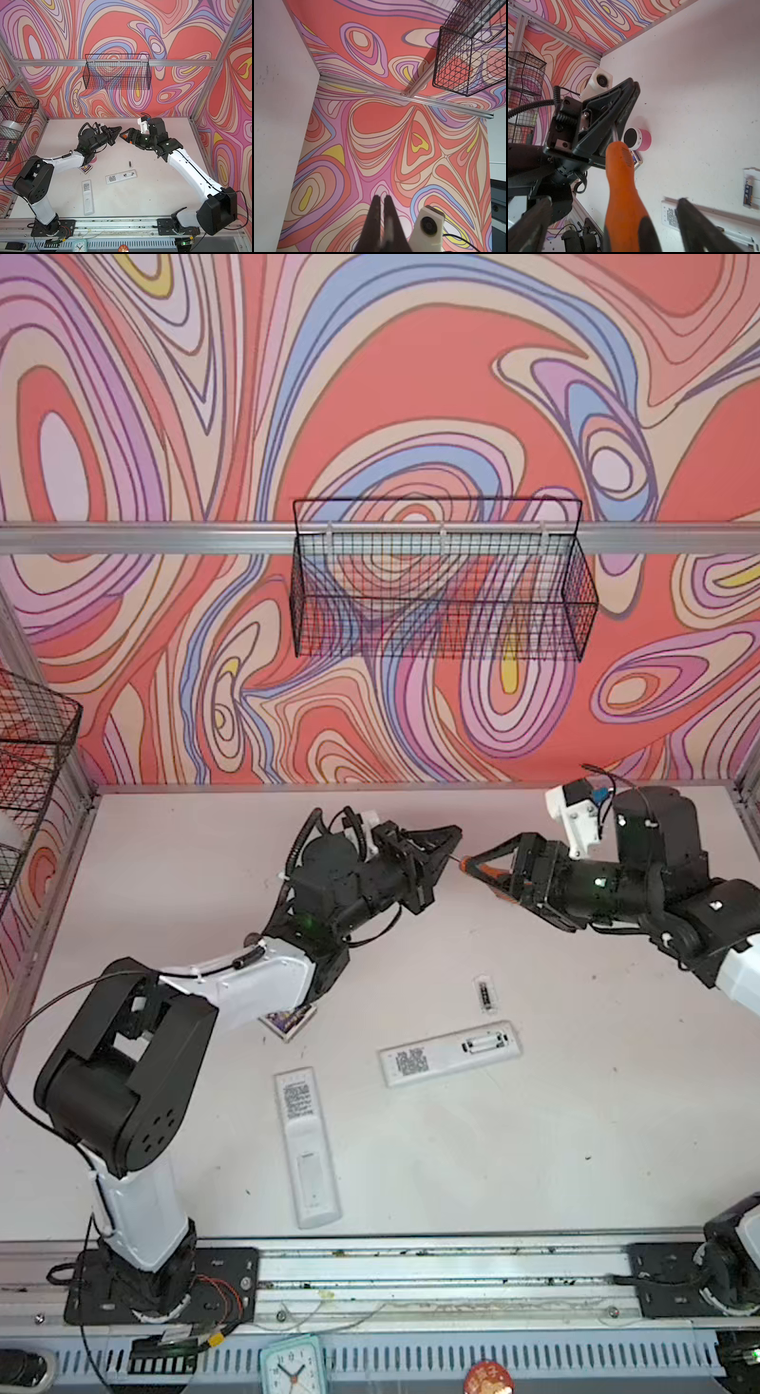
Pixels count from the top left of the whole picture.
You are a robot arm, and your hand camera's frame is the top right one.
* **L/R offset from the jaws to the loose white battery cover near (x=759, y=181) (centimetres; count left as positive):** -24.1
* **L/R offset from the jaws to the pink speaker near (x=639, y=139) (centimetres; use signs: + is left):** -7.5
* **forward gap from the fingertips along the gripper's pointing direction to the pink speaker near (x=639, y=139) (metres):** 0.262
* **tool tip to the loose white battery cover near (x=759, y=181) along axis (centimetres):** 10.2
